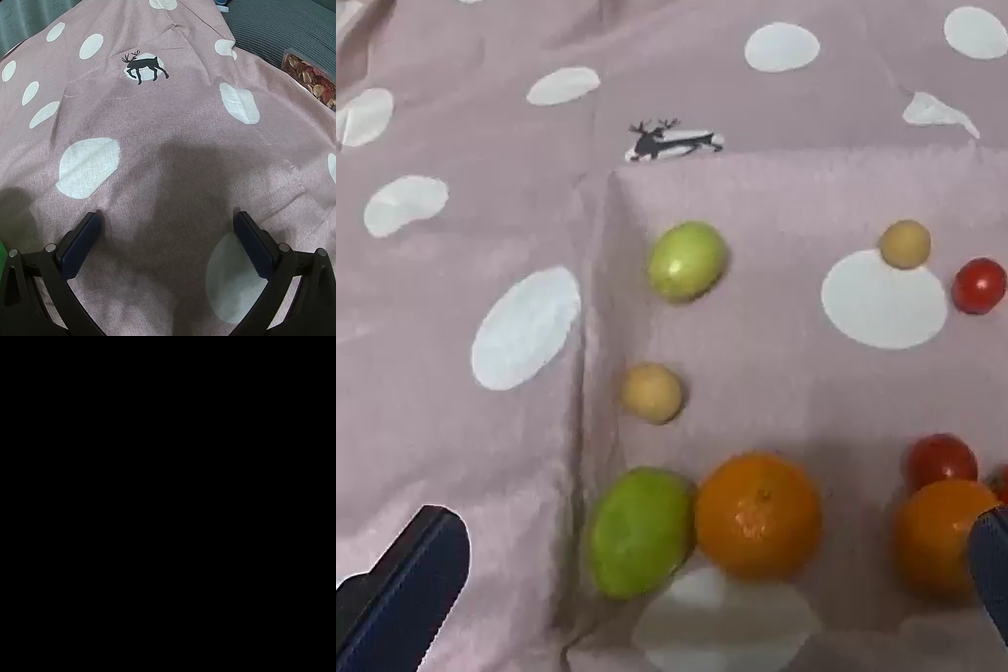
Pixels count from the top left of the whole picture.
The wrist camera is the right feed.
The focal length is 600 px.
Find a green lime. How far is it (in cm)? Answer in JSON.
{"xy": [636, 544], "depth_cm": 19.8}
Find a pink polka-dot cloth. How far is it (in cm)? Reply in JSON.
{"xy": [776, 178], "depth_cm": 34.7}
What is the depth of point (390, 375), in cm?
28.7
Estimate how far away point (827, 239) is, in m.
0.339
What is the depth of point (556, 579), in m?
0.190
